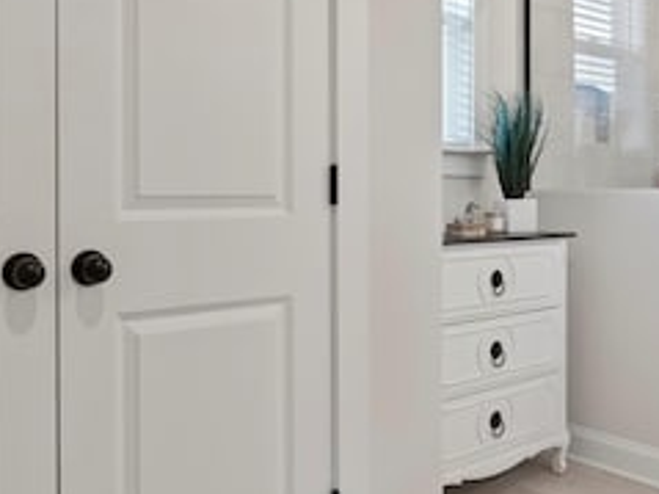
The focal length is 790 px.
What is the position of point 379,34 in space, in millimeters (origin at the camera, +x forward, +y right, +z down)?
(1770, 118, -490)

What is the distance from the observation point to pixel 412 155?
1859 millimetres

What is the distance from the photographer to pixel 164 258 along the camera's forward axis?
59.2 inches

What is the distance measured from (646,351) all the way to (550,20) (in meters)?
1.36

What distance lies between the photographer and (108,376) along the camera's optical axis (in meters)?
1.46

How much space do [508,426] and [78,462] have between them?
5.21 ft

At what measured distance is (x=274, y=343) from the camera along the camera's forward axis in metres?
1.66

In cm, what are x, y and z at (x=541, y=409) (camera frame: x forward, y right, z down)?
(273, 74, 56)

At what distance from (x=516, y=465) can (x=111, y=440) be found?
180cm

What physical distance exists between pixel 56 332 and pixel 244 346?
0.38m

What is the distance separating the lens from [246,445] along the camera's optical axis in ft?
5.36

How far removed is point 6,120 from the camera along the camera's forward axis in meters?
1.31

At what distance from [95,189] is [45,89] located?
7.4 inches

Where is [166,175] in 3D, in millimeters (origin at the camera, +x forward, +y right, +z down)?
(1495, -300, -139)

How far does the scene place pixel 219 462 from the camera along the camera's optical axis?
1595 mm

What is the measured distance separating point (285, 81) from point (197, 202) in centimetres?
32

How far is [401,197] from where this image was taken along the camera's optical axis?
1.85 m

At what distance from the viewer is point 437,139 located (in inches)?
75.0
